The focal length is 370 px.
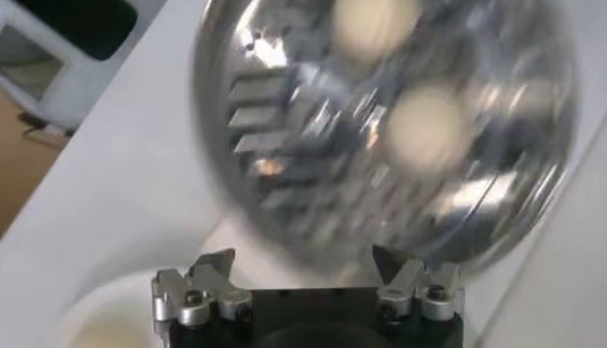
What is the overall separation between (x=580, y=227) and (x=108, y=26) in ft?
3.336

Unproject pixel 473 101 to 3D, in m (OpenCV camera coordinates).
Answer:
(0.147, -0.063, 0.322)

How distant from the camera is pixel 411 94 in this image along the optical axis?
0.323m

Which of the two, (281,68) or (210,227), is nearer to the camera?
(281,68)

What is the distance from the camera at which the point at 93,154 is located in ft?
1.476

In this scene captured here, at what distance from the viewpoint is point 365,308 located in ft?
0.489

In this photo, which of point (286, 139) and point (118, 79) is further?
point (118, 79)

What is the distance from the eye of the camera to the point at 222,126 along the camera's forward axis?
1.029ft

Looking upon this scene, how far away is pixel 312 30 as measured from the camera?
0.336 metres

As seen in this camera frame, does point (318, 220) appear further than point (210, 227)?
No

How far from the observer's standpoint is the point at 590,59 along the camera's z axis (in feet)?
1.767

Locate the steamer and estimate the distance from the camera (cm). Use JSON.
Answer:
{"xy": [271, 108], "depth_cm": 33.2}

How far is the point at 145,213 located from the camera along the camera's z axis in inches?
18.00

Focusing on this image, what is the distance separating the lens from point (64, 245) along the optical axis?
445 millimetres

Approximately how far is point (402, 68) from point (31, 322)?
20.01 inches

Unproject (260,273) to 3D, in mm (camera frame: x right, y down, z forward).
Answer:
(-32, 75, 279)

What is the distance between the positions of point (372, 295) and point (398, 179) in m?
0.184

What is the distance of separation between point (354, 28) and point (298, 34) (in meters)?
0.050
